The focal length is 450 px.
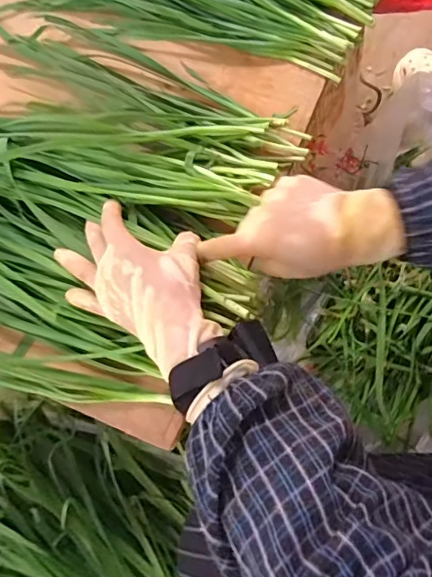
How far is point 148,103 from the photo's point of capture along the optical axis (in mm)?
495

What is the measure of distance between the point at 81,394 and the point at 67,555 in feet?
0.98

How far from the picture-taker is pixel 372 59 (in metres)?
0.89

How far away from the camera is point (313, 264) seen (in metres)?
0.35

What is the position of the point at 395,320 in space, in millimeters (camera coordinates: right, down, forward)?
(233, 37, 560)

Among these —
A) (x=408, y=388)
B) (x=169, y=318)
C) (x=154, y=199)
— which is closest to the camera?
(x=169, y=318)

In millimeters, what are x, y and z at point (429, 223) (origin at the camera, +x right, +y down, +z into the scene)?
(156, -48, 303)

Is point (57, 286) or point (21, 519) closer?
point (57, 286)

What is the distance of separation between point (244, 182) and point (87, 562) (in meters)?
0.52

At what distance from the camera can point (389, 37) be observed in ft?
2.86

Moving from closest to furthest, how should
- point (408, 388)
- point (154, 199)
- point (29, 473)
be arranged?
1. point (154, 199)
2. point (408, 388)
3. point (29, 473)

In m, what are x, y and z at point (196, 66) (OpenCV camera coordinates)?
(-0.021, -0.267, 0.511)

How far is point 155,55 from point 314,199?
0.31m

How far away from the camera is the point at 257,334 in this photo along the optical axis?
0.40m

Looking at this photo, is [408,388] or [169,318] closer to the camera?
[169,318]

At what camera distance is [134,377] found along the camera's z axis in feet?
1.49

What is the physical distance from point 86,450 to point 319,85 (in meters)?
0.57

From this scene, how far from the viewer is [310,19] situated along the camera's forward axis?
46.5 centimetres

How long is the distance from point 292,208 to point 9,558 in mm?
556

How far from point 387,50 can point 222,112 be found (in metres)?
0.64

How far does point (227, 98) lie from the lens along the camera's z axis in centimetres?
49.0

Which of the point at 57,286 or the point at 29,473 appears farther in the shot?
the point at 29,473

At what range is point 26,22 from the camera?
559mm
